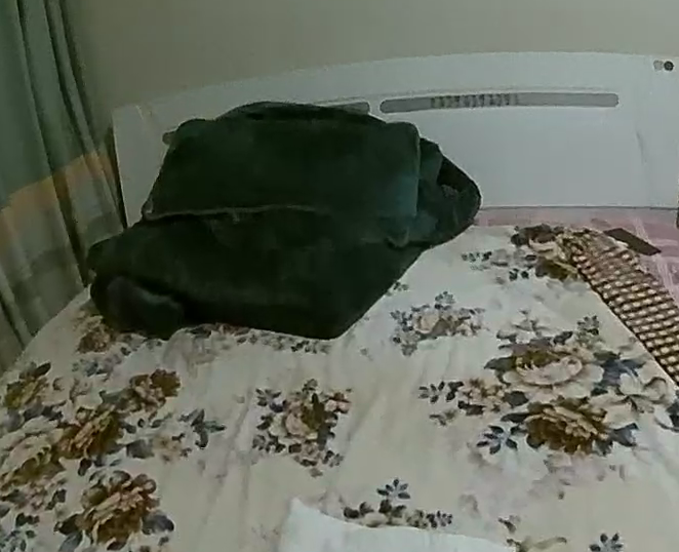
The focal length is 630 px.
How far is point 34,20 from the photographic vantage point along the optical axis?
5.835 feet

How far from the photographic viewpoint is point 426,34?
1.861 metres

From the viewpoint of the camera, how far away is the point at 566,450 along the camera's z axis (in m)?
0.933

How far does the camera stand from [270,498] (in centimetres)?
98.0

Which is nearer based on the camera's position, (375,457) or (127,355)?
(375,457)

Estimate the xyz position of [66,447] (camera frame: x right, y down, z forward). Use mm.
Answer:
(-583, 315, 1191)

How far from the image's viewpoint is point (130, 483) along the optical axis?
106.7 centimetres

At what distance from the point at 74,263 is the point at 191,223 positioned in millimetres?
706

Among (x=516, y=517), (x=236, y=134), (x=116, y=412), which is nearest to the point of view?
(x=516, y=517)

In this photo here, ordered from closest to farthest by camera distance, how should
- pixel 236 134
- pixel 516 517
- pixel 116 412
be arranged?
pixel 516 517 → pixel 116 412 → pixel 236 134

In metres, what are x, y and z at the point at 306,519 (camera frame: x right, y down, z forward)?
(-0.061, 0.365, 0.913)

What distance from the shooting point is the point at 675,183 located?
69.67 inches

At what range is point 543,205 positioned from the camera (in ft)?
6.189

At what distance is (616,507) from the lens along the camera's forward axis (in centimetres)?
80.2

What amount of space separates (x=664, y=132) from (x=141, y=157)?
5.718ft

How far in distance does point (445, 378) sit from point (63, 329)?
43.72 inches

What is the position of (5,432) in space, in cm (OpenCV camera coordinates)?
(-79.2, 30.3, 128.5)

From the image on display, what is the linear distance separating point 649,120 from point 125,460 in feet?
5.514

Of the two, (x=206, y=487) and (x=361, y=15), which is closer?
(x=206, y=487)

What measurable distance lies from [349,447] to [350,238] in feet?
2.095

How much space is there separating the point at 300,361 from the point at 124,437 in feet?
1.315

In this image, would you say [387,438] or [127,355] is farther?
[127,355]

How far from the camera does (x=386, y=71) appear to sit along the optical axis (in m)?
1.874
